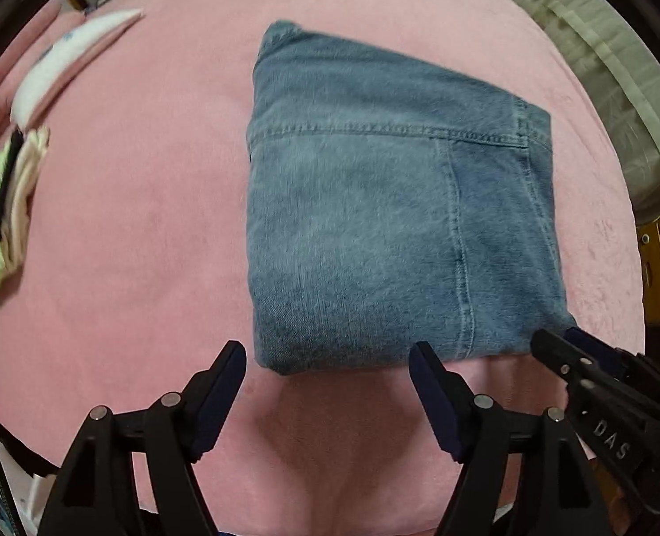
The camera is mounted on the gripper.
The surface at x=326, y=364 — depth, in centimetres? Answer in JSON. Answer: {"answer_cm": 14.3}
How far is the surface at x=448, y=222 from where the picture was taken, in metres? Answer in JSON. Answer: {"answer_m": 0.150}
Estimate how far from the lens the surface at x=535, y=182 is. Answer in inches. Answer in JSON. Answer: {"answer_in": 6.2}
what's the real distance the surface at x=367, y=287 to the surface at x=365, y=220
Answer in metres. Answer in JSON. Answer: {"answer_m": 0.038}
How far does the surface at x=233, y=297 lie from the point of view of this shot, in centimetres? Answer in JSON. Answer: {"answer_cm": 15.6}
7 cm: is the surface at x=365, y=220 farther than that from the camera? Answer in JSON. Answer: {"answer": true}
